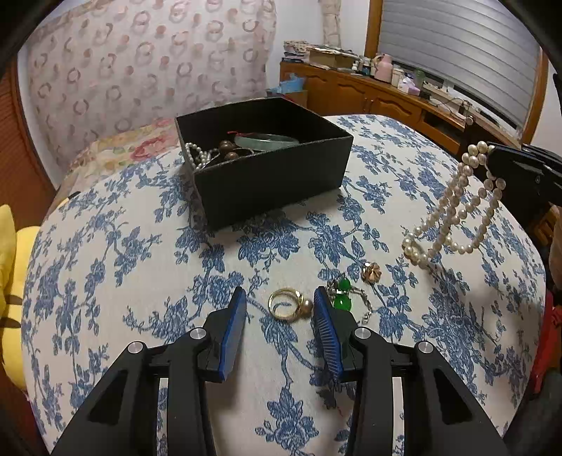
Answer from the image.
Q: Tell me whether the cluttered wooden dresser near <386, 91> is closer to the camera than the black box near <267, 175>. True or false?
A: False.
Q: Tell me whether the spot at pixel <315, 174> is closer to the camera than the spot at pixel <303, 97>. True or false?
A: True.
Q: Tell me whether the spot at pixel <353, 295> is closer to the camera than the spot at pixel <267, 145>. True or false?
A: True.
Q: Tell me whether the spot at pixel <307, 115> is closer to the camera than the spot at pixel <442, 134>. True or false?
A: True.
